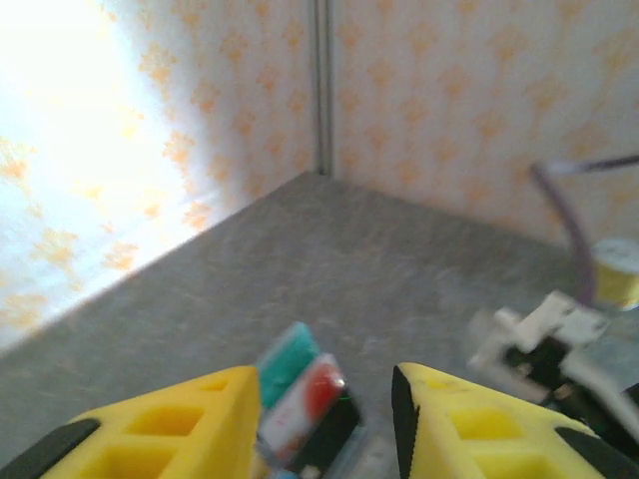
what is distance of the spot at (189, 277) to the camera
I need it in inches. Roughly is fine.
24 inches
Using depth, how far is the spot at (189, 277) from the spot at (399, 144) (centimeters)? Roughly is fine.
48 centimeters
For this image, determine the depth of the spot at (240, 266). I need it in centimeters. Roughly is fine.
62 centimeters
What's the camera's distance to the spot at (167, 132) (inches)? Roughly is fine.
23 inches
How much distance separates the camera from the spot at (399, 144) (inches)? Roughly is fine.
31 inches
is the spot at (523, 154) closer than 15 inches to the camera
No
